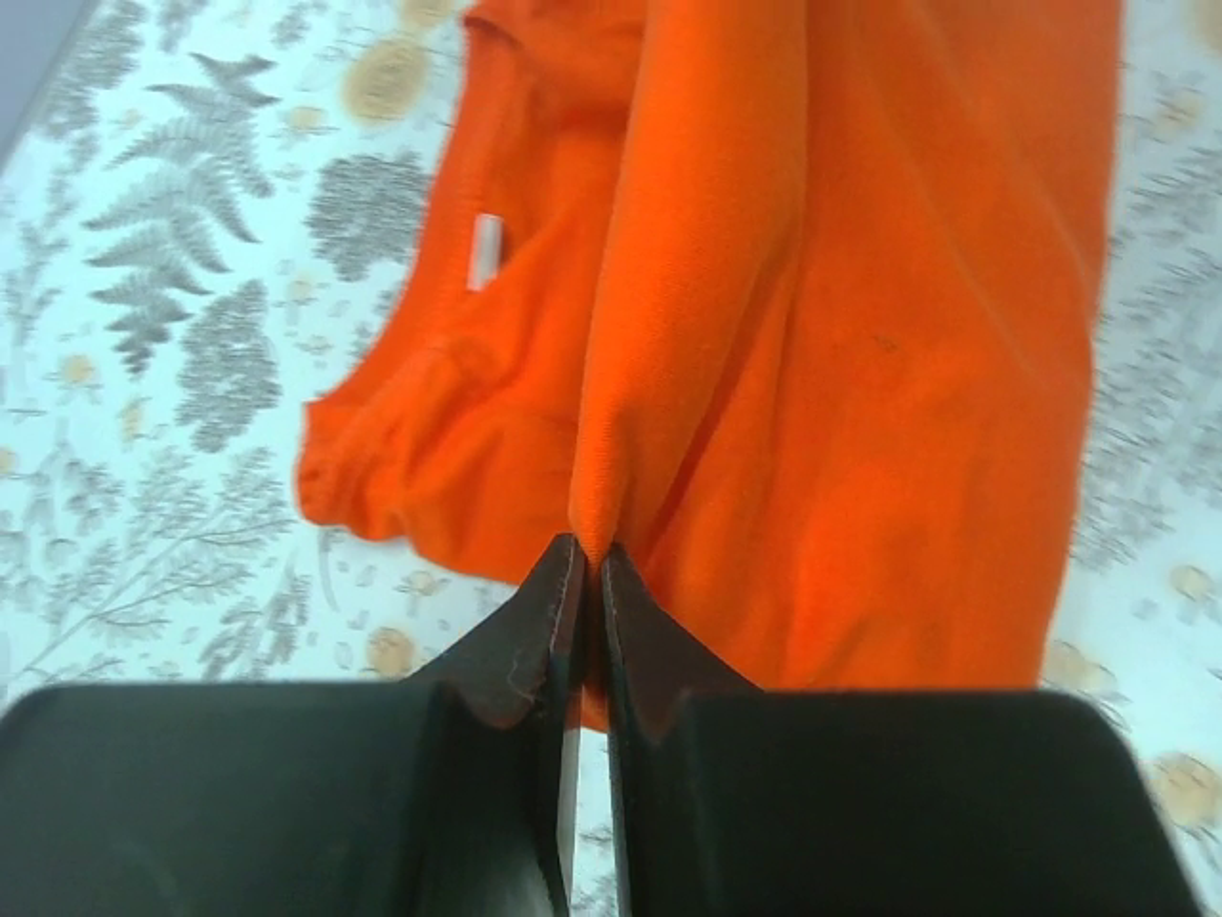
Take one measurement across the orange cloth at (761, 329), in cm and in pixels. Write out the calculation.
Actual size ≈ 22.9 cm
Edges: (401, 303), (1088, 354)
Apparent size = √((1088 − 401)² + (354 − 303)²) = 689 px
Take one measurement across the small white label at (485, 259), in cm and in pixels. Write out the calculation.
Actual size ≈ 2.9 cm
Edges: (482, 290), (490, 214)
Apparent size = √((490 − 482)² + (290 − 214)²) = 76 px
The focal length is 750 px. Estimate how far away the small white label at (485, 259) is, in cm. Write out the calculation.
Distance from the camera = focal length × actual size ÷ apparent size = 750 × 2.9 ÷ 76 = 28.6 cm
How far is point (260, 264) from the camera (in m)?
0.32
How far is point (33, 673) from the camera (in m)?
0.32
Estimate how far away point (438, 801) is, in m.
0.03
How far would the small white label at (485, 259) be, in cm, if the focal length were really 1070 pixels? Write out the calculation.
Distance from the camera = focal length × actual size ÷ apparent size = 1070 × 2.9 ÷ 76 = 40.8 cm
